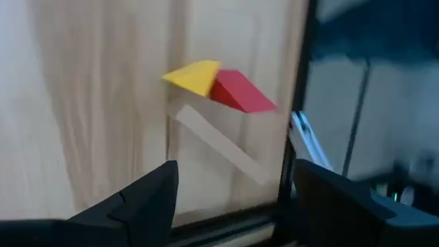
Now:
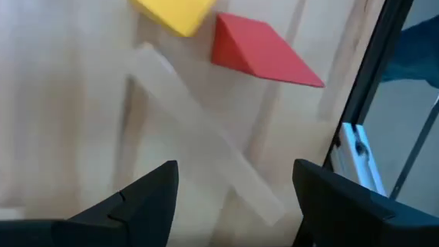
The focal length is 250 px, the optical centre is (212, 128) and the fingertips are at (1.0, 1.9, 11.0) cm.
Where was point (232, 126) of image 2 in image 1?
[228, 131]
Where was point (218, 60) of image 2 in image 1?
[215, 99]
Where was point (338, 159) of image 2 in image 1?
[294, 138]
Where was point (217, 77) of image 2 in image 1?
[214, 105]
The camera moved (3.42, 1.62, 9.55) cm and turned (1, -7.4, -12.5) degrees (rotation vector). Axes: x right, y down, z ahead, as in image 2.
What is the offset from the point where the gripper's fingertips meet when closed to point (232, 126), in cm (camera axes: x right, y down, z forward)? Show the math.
Match in image 1: (228, 131)
Lens distortion: small
Corrected for the turn = (228, 131) rotated by (-1, 7.4, 12.5) degrees = (259, 142)
Disparity in x = 259 - 232 = 27 px
Pixels from centre = 259 - 212 = 47 px
Depth = (focal length * move right - pixels from centre * move ahead) / disparity = (250 * 3.42 - 47 * 9.55) / 27 = (855 - 448.85) / 27 = 406.15 / 27 = 15.0 cm
Right of the camera = (x - centre x) * depth / focal length = (232 - 212) * 15.0 / 250 = 1.2 cm
Down from the camera = (y - centre y) * depth / focal length = (126 - 128) * 15.0 / 250 = -0.1 cm
From the fingertips = (right, down, depth) - fingertips = (1.2, -0.1, 15.0) - (1.0, 1.9, 11.0) = (0.2, -2.0, 4.0) cm
Between the fingers? no
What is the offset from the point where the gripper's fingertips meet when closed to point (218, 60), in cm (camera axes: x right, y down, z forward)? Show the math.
Match in image 1: (215, 99)
Lens distortion: small
Corrected for the turn = (215, 99) rotated by (-1, 7.4, 12.5) degrees = (253, 108)
Disparity in y = 108 - 60 = 48 px
Pixels from centre = 108 - 128 = -20 px
Depth = (focal length * move down - pixels from centre * move ahead) / disparity = (250 * 1.62 - (-20) * 9.55) / 48 = (405 - (-191)) / 48 = 596 / 48 = 12.4 cm
Right of the camera = (x - centre x) * depth / focal length = (218 - 212) * 12.4 / 250 = 0.3 cm
Down from the camera = (y - centre y) * depth / focal length = (60 - 128) * 12.4 / 250 = -3.4 cm
From the fingertips = (right, down, depth) - fingertips = (0.3, -3.4, 12.4) - (1.0, 1.9, 11.0) = (-0.7, -5.3, 1.4) cm
Between the fingers? no
